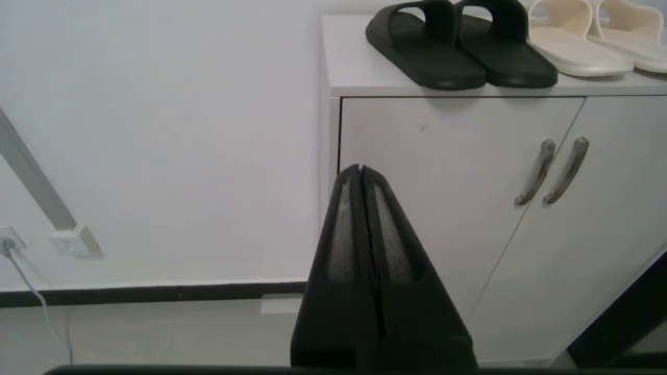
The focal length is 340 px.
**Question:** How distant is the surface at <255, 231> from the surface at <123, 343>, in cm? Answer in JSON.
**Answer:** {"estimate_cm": 50.0}

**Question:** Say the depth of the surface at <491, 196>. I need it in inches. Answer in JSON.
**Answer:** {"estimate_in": 17.7}

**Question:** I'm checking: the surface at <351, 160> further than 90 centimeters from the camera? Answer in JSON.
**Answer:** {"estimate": false}

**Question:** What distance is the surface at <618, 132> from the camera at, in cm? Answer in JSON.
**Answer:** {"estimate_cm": 40.2}

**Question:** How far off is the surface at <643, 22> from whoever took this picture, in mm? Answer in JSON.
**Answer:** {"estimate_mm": 456}

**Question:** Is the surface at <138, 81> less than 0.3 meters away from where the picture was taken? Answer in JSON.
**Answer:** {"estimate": false}

